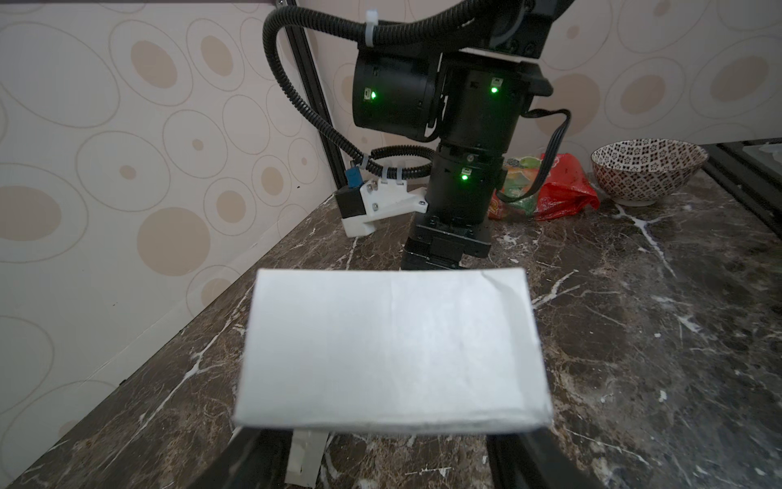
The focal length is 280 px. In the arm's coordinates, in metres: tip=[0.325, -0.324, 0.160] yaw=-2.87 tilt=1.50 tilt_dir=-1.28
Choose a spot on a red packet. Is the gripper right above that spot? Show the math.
Red packet: at (562, 186)
Where the gripper would land: (388, 397)
Gap right in the picture ≈ 0.228 m
Gap up in the picture ≈ 0.316 m
Picture right, in the arm's axes = (cos(yaw), sin(yaw)) = (cos(-2.87), sin(-2.87)) = (-0.963, -0.268)
Picture up, in the arm's axes = (-sin(yaw), cos(yaw)) = (0.268, -0.963)
Move = gap right * picture right + gap up * picture up = 0.228 * (-0.963, -0.268) + 0.316 * (0.268, -0.963) = (-0.135, -0.365) m
Goal = tip + move = (0.325, -0.324) + (-0.135, -0.365) = (0.190, -0.689) m
Distance to move = sqrt((-0.135)^2 + (-0.365)^2) = 0.389 m
Lined up (within 0.02 m)? 0.389 >= 0.02, so no
